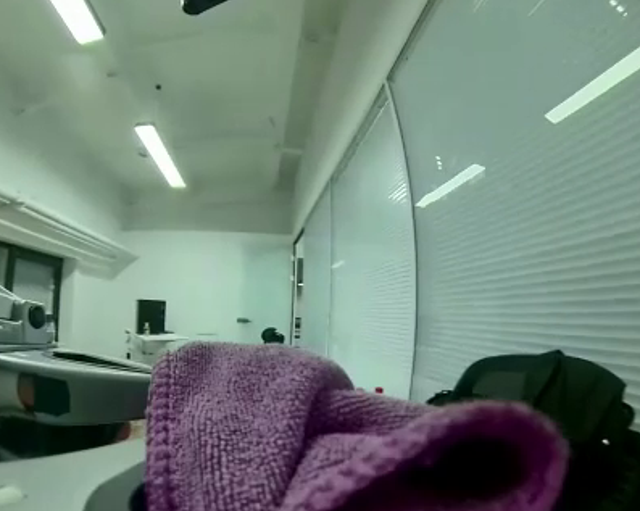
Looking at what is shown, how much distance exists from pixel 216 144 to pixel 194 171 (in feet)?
2.88

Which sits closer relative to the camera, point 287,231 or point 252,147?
point 252,147

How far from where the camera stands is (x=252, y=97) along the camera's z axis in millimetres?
2552

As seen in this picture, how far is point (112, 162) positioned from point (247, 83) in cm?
258.6

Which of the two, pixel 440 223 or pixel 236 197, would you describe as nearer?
pixel 440 223

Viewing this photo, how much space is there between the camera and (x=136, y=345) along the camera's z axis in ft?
10.19

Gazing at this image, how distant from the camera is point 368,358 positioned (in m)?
1.36

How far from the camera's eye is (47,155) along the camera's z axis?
1778 millimetres

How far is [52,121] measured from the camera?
1.75 metres

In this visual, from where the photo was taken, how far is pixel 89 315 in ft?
9.14

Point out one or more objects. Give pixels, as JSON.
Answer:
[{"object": "cloth", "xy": [334, 461]}, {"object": "chair", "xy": [561, 397]}]

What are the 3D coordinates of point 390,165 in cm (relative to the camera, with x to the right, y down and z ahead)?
(38.6, -47.9, 133.6)

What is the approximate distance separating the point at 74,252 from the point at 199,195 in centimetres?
243.0

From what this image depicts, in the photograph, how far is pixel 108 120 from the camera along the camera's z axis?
7.208 ft

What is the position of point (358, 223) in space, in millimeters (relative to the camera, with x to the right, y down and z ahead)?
(264, -220, 1731)

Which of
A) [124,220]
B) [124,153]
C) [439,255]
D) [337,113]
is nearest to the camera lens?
[439,255]

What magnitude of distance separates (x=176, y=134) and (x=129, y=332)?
3.17 metres

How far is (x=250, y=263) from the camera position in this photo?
422.3 centimetres
